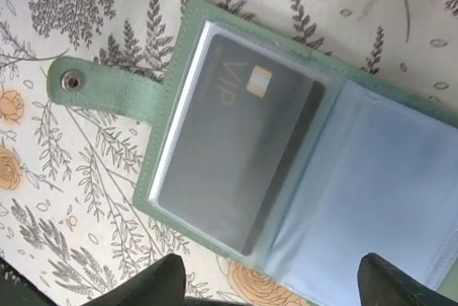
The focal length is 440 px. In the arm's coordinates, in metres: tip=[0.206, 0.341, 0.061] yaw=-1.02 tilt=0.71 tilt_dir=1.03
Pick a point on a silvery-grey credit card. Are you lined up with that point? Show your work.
Silvery-grey credit card: pixel (255, 98)
Going straight down, the gripper lands at: (309, 226)
Gap right in the image ≈ -0.024 m
Gap up in the image ≈ 0.054 m
Image right, in the arm's axes = (cos(yaw), sin(yaw)) = (cos(-1.02), sin(-1.02)) = (0.523, -0.852)
Image up, in the arm's axes = (-sin(yaw), cos(yaw)) = (0.852, 0.523)
Move = gap right × image right + gap up × image up = -0.024 × (0.523, -0.852) + 0.054 × (0.852, 0.523) = (0.033, 0.049) m
Target = tip + move = (0.206, 0.341) + (0.033, 0.049) = (0.239, 0.390) m
Length of the move = √(0.033² + 0.049²) = 0.059 m
Lined up (within 0.02 m)? 0.059 ≥ 0.02, so no
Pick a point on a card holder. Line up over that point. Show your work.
Card holder: pixel (255, 146)
Going straight down, the gripper lands at: (309, 226)
Gap right in the image ≈ -0.025 m
Gap up in the image ≈ 0.033 m
Image right, in the arm's axes = (cos(yaw), sin(yaw)) = (cos(-1.02), sin(-1.02)) = (0.523, -0.852)
Image up, in the arm's axes = (-sin(yaw), cos(yaw)) = (0.852, 0.523)
Move = gap right × image right + gap up × image up = -0.025 × (0.523, -0.852) + 0.033 × (0.852, 0.523) = (0.015, 0.039) m
Target = tip + move = (0.206, 0.341) + (0.015, 0.039) = (0.221, 0.380) m
Length of the move = √(0.015² + 0.039²) = 0.042 m
Lined up to begin with (within 0.02 m)? 0.042 ≥ 0.02, so no
